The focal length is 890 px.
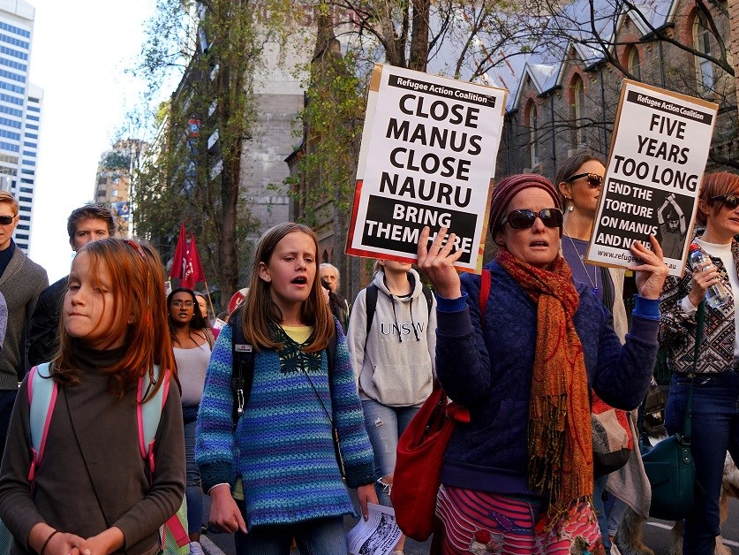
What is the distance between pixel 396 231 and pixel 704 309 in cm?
180

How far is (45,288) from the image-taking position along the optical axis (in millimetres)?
5673

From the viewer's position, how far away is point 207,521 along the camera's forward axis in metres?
8.14

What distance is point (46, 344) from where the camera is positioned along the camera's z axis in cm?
542

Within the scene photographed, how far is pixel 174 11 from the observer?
2851cm

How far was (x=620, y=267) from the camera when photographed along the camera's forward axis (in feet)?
12.3

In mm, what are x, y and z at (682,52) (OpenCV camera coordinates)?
(8941, -6411, 25357)

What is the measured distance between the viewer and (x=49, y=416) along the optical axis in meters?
2.67

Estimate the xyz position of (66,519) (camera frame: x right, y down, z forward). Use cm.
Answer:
(-89, 71, 260)

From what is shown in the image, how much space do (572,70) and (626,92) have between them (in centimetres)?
2884

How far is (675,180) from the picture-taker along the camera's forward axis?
398cm

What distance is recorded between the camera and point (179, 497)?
2777mm

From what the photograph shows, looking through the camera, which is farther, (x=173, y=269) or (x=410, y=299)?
(x=173, y=269)

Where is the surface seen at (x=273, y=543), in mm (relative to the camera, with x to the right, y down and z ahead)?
(-358, 989, 3302)

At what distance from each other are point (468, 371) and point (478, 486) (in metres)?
0.37

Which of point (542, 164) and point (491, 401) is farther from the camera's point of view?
point (542, 164)

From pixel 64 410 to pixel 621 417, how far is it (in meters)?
2.18

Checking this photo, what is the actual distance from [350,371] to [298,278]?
1.48 feet

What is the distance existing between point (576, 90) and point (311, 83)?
14.7m

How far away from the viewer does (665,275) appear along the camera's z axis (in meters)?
3.31

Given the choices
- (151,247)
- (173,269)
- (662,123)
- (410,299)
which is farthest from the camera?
(173,269)

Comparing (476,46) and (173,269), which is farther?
(476,46)

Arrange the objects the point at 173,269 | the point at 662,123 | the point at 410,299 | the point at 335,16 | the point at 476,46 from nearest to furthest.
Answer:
the point at 662,123, the point at 410,299, the point at 173,269, the point at 335,16, the point at 476,46
